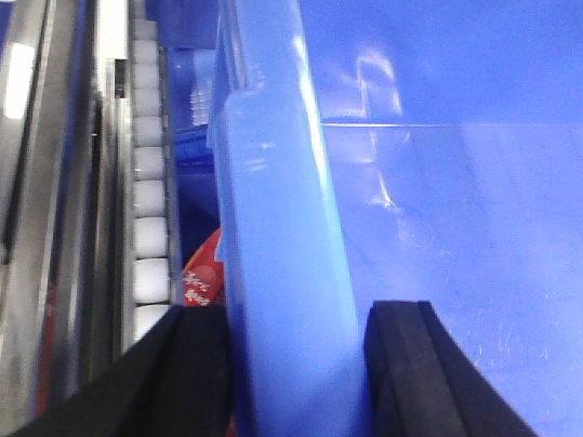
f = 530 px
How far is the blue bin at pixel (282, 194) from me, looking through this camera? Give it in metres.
0.103 m.
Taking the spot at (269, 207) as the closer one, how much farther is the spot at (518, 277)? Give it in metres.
0.212 m.
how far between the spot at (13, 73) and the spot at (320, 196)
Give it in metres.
0.446 m.
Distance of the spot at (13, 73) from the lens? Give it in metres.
0.456 m.
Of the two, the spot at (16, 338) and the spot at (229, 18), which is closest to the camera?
The spot at (229, 18).
